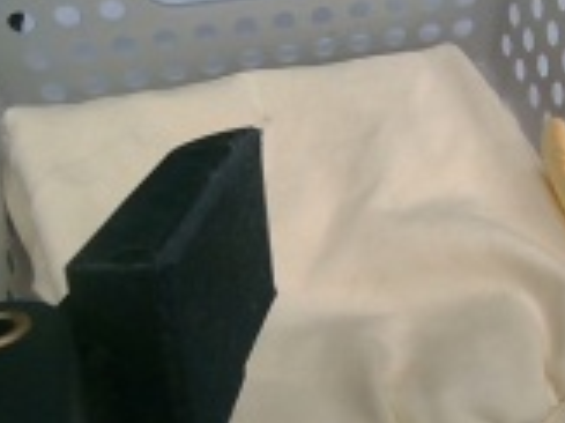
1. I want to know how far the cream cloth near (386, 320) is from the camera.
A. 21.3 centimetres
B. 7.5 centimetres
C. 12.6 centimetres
A
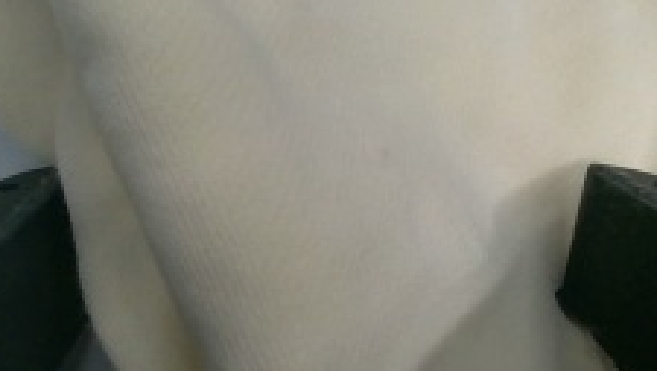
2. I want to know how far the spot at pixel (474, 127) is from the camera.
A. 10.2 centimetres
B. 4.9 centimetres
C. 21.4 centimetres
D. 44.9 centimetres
A
